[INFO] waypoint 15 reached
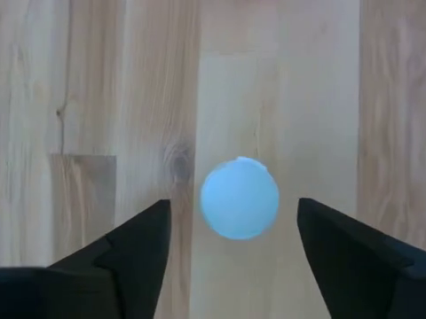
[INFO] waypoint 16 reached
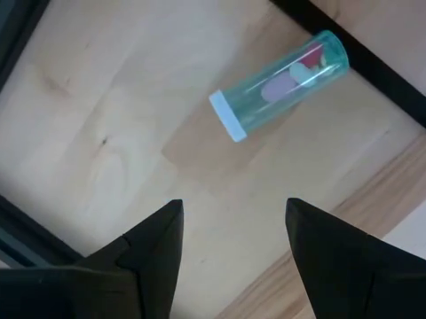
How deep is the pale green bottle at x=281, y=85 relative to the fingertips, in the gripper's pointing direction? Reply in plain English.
53 mm from the fingertips.
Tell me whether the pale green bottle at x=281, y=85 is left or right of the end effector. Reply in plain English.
Should be right.
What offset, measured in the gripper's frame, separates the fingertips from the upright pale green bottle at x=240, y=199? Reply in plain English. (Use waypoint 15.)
The fingertips need to go 0 mm to the right, 12 mm up and 12 mm back.
